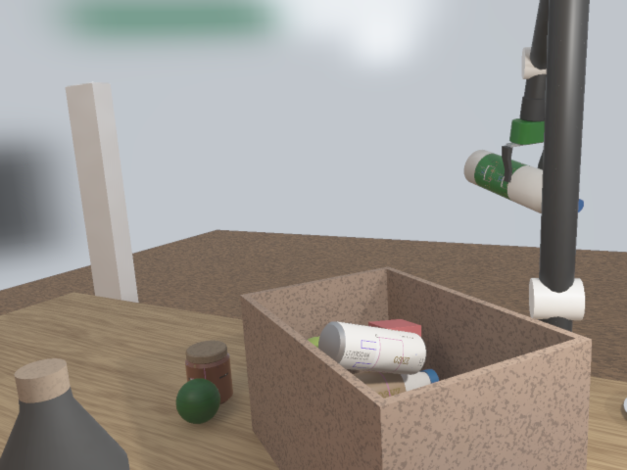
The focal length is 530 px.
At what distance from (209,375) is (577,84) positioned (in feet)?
2.33

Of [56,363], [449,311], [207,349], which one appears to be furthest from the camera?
[207,349]

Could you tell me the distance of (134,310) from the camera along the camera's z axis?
1.45 meters

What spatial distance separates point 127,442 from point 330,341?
41.1 cm

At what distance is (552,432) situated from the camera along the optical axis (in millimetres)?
546

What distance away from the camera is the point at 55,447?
0.33m

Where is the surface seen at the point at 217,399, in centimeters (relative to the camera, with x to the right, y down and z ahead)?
(-15.2, 26.2, 84.6)

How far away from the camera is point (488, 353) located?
0.68 meters

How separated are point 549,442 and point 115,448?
0.43m

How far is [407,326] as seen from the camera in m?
0.71

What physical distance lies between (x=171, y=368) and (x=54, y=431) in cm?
76.0

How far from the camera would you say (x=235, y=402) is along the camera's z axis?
913 mm

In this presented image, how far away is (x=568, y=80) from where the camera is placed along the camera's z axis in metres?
0.71

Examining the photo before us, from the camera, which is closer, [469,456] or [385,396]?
[469,456]

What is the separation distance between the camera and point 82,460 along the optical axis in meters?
0.33

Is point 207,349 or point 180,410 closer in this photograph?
point 180,410

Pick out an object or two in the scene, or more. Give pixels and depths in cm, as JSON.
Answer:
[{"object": "can", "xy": [372, 349], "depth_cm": 61.9}, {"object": "bottle", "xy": [520, 184], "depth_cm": 115.8}, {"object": "ball", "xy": [198, 400], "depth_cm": 82.2}, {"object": "jar", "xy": [211, 365], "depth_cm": 88.6}]

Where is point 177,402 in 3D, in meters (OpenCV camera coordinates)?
(-0.213, 0.264, 0.833)
